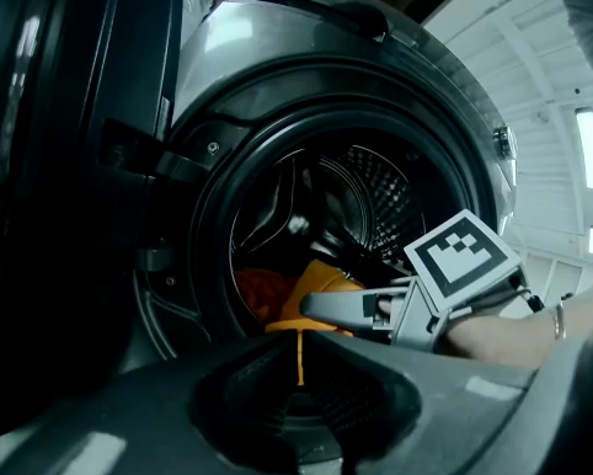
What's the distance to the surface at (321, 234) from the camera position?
Around 65.6 cm.
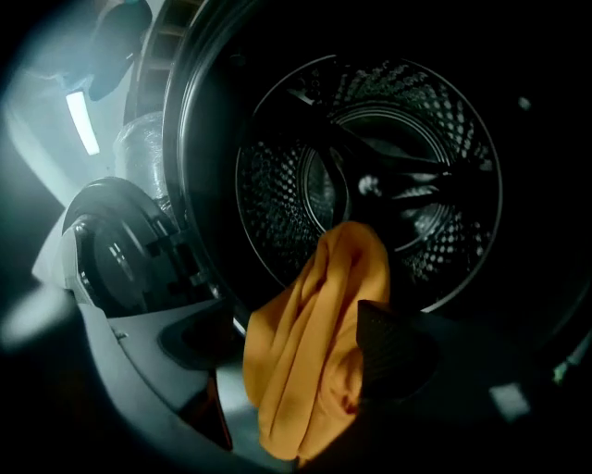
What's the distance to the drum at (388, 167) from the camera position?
Around 34.5 cm.
